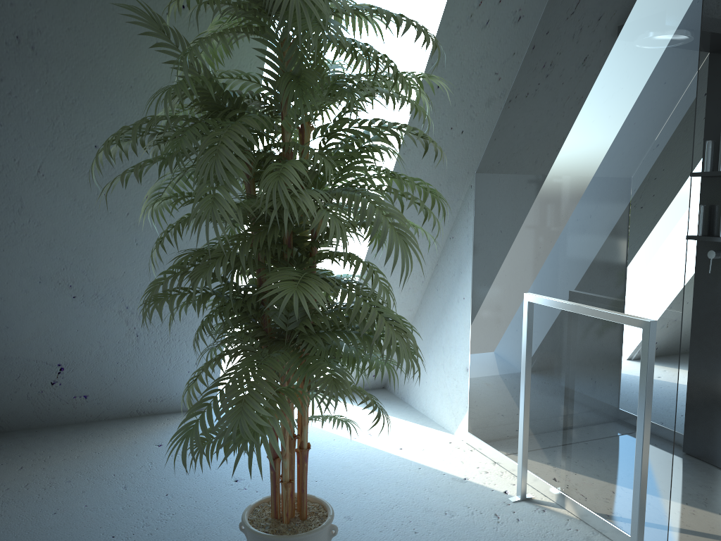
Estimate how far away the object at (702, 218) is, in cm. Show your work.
Edges: (704, 204), (702, 235)
Real span ≈ 14.6 cm
Apparent span = √((704 − 702)² + (235 − 204)²) = 31 px
Focal length ≈ 620 px
Distance from the camera = focal length × real span / apparent span = 620 × 14.6 / 31 = 292.0 cm
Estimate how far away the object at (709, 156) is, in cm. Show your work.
Edges: (710, 140), (707, 172)
Real span ≈ 14.8 cm
Apparent span = √((710 − 707)² + (172 − 140)²) = 32 px
Distance from the camera = focal length × real span / apparent span = 620 × 14.8 / 32 = 286.8 cm
